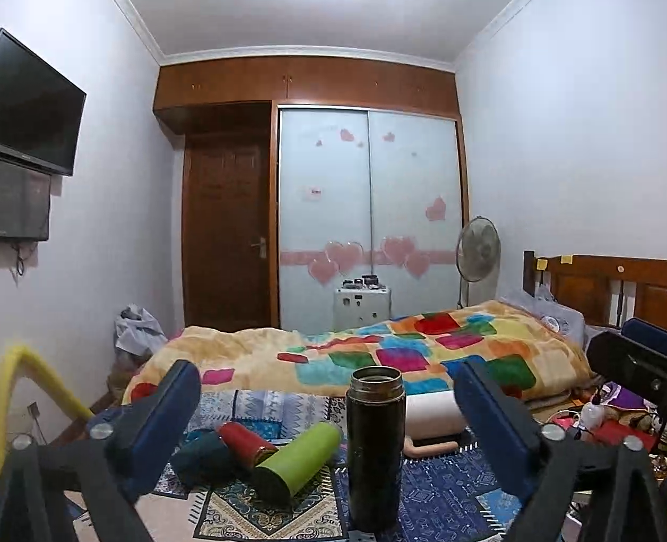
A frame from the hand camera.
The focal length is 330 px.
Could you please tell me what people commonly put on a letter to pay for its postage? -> A postage stamp.
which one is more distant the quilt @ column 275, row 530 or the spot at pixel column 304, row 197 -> the spot at pixel column 304, row 197
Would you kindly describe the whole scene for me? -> This is a bedroom with a bed covered by a colourful bedspread, a wardrobe with sliding doors and a standing fan beside it. In the foreground, several cylindrical containers sit on a patterned cloth between two dark gripper arms. A screen is mounted on the left wall, and various items are cluttered on the right.
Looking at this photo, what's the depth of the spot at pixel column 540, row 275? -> 1.59 m
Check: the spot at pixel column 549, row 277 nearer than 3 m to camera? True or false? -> true
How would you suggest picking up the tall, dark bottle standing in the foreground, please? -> Grip it gently but firmly around the middle of its body and keep it upright, in case there is liquid inside.
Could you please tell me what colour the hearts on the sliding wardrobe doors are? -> The hearts on the sliding doors are pink.
